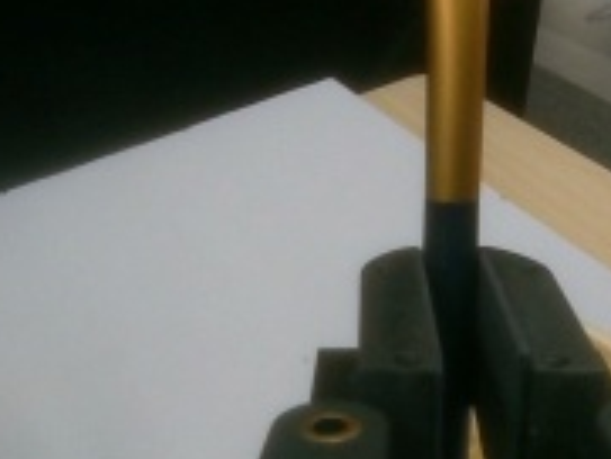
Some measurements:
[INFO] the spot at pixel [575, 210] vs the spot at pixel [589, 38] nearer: The spot at pixel [575, 210].
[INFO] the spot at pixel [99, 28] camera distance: 68.0 centimeters.
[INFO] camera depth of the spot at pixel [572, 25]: 231.5 centimeters.
